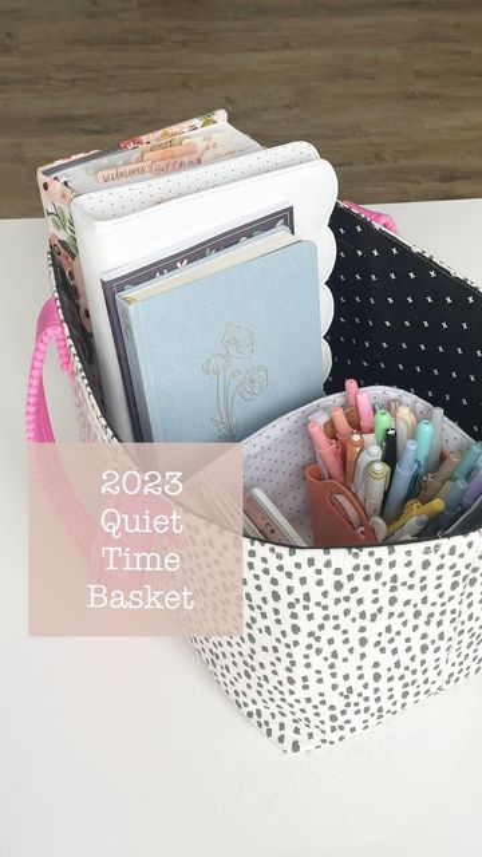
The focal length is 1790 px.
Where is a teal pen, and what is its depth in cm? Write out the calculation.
Pixel: (449, 508)
Edges: (431, 534), (466, 480)
Size in the image = √((466 − 431)² + (534 − 480)²) = 64 px
Physical size ≈ 4.6 cm
Distance from the camera = focal length × physical size / size in the image = 1790 × 4.6 / 64 = 128.7 cm
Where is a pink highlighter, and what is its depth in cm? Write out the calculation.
Pixel: (327, 453)
Edges: (312, 423), (343, 482)
Size in the image = √((343 − 312)² + (482 − 423)²) = 67 px
Physical size ≈ 4.9 cm
Distance from the camera = focal length × physical size / size in the image = 1790 × 4.9 / 67 = 130.9 cm
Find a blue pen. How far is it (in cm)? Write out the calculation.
Pixel: (400, 481)
Edges: (387, 522), (413, 441)
Size in the image = √((413 − 387)² + (522 − 441)²) = 85 px
Physical size ≈ 6.2 cm
Distance from the camera = focal length × physical size / size in the image = 1790 × 6.2 / 85 = 130.6 cm
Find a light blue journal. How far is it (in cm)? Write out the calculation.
Pixel: (226, 348)
Edges: (138, 407), (317, 287)
Size in the image = √((317 − 138)² + (407 − 287)²) = 216 px
Physical size ≈ 16.1 cm
Distance from the camera = focal length × physical size / size in the image = 1790 × 16.1 / 216 = 133.4 cm
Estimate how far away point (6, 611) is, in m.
1.349
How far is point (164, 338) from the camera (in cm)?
128.8
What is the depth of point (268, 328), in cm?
135.2
